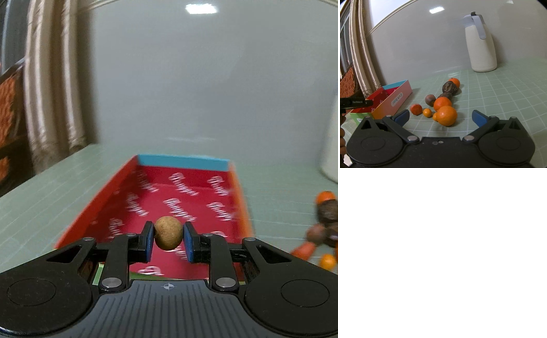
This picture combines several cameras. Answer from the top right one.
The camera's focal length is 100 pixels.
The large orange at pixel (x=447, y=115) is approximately 3.9 cm in width.
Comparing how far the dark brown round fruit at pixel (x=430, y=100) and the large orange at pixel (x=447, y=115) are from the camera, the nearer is the large orange.
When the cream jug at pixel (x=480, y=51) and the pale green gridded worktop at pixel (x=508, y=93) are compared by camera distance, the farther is the cream jug.
